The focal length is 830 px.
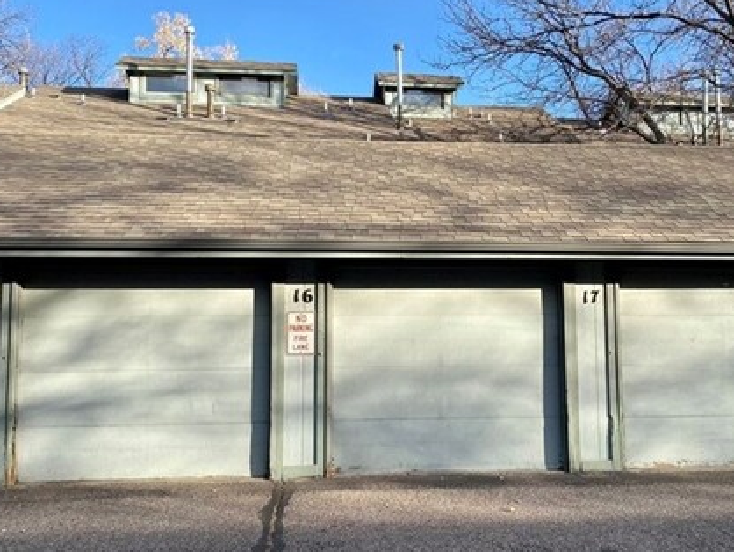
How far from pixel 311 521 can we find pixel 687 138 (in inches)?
595

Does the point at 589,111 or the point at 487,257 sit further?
the point at 589,111

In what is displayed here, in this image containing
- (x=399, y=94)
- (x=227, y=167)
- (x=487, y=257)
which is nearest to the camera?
(x=487, y=257)

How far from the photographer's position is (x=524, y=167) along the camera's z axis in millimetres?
10991

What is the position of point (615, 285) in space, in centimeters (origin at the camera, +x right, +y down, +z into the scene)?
(268, 10, 877)

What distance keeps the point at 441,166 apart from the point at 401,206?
209 centimetres

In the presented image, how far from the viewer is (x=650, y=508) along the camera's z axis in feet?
23.2

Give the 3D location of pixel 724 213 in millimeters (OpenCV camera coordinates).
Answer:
(4035, -704, 9101)

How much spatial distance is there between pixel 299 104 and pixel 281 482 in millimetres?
15783

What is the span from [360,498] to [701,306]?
14.1 ft

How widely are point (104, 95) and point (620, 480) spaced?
18602mm

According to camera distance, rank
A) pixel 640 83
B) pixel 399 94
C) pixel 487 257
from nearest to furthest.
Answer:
pixel 487 257 → pixel 640 83 → pixel 399 94

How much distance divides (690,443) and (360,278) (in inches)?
157

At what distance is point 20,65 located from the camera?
33273 mm

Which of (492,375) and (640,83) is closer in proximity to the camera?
(492,375)

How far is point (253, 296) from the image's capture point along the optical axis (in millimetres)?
8739

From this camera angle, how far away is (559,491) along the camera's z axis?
7.79 meters

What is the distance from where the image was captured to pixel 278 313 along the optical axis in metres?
8.57

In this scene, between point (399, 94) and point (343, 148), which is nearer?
point (343, 148)

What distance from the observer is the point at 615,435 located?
8624mm

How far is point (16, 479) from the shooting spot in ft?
27.9

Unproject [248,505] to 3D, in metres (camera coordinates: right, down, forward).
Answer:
(-1.04, 2.02, 7.46)

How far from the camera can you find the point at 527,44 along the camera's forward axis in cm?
1710
